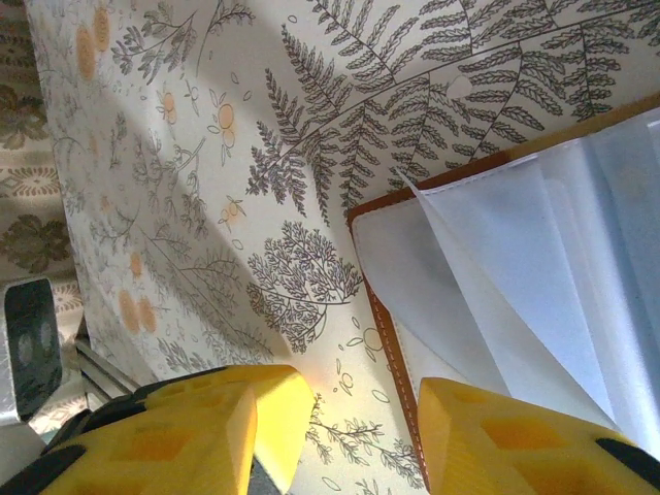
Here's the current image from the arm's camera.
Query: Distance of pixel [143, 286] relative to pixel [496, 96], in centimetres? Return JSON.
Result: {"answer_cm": 27.8}
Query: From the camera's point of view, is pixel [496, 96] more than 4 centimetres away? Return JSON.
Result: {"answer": true}
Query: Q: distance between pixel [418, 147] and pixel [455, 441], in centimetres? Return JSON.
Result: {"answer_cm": 8.4}
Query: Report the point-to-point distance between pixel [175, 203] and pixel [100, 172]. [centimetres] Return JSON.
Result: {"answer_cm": 13.0}
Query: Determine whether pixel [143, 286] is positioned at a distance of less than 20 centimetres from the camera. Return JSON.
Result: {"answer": false}
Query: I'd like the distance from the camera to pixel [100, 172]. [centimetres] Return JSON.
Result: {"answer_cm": 32.3}
